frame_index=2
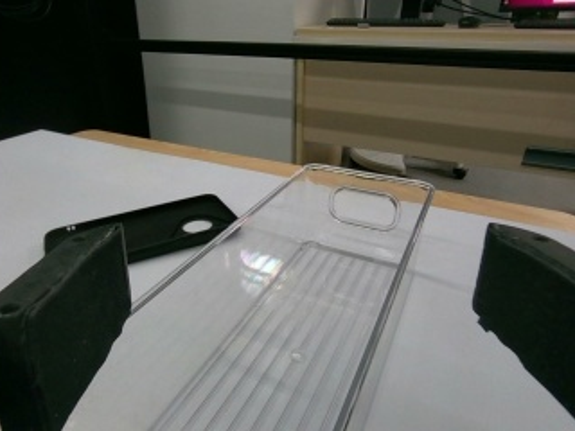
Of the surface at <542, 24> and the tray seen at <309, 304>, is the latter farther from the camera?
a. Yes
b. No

b

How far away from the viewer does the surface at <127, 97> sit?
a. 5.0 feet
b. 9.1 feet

a

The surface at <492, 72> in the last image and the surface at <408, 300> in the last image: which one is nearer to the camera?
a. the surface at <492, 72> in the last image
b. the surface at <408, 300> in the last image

b

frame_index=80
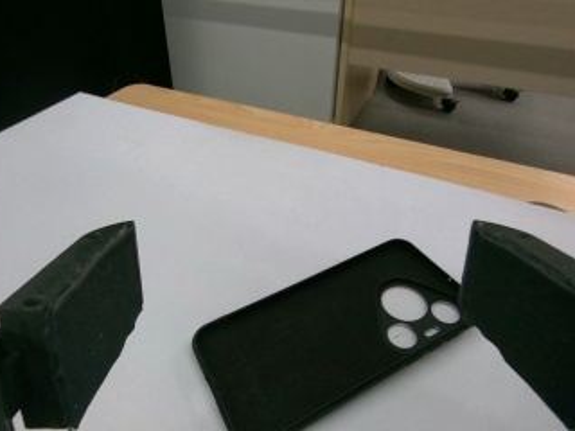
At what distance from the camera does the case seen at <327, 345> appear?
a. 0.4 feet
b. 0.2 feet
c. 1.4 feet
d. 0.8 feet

d

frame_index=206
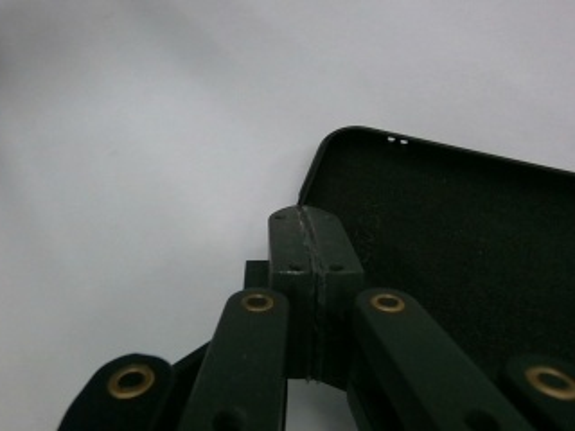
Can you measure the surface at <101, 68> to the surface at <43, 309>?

0.3 feet

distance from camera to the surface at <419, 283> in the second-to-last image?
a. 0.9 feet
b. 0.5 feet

a

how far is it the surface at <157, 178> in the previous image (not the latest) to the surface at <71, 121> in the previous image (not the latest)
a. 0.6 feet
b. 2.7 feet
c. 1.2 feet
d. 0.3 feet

a

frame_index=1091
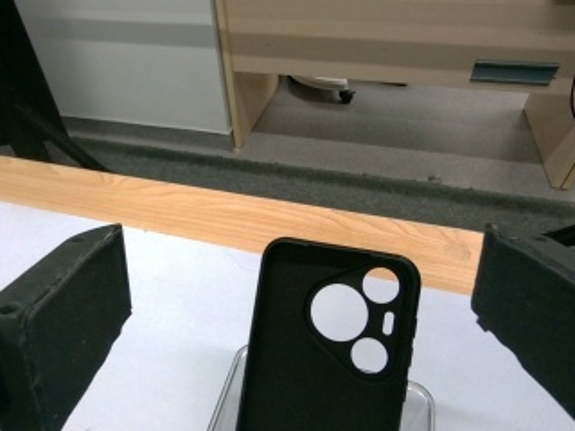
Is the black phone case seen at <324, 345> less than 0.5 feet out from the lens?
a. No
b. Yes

a

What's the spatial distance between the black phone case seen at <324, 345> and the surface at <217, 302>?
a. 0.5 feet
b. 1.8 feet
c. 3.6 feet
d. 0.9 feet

a

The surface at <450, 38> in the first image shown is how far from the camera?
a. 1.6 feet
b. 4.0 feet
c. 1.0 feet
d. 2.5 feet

b

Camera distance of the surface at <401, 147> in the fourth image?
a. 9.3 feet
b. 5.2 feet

b

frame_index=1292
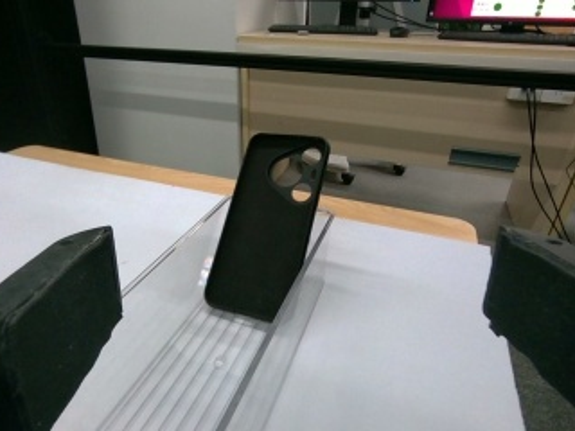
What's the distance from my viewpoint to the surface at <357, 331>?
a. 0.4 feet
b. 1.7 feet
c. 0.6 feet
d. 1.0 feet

d

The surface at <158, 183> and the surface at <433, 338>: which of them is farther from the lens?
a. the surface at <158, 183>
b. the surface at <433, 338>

a

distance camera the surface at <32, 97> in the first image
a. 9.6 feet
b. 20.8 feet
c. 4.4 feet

c

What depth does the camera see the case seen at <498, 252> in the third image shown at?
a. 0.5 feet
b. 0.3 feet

b

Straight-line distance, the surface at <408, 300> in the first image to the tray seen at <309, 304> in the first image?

0.2 feet

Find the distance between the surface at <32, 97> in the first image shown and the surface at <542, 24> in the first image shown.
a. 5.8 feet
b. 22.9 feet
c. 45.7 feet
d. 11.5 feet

a

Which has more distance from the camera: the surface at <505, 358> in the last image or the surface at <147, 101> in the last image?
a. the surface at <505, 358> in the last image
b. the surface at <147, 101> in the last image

b

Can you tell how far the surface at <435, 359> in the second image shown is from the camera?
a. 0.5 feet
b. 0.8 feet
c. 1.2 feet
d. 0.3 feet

b

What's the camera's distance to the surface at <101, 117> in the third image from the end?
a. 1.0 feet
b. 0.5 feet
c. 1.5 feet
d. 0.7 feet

b

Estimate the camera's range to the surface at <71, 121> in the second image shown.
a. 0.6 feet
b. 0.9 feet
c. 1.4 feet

c

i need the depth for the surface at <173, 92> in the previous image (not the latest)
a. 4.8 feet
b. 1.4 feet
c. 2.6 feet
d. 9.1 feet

a

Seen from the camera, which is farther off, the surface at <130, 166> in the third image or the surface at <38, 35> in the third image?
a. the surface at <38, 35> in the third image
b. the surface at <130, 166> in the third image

a

